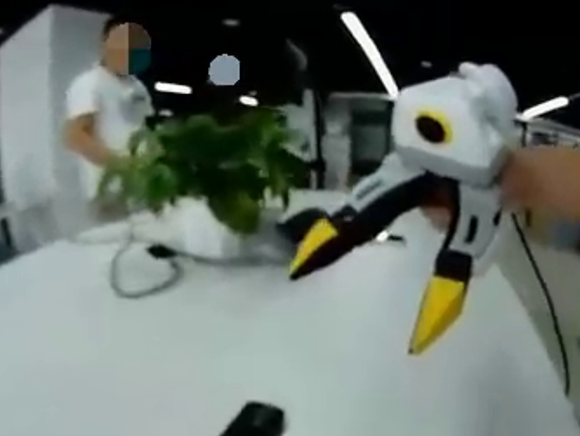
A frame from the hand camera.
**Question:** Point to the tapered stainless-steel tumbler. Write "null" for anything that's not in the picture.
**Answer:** null

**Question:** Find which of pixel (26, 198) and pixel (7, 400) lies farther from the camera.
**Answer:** pixel (26, 198)

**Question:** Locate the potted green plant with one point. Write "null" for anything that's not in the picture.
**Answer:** (207, 176)

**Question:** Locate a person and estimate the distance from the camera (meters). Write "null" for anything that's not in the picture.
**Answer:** (103, 115), 1.30 m

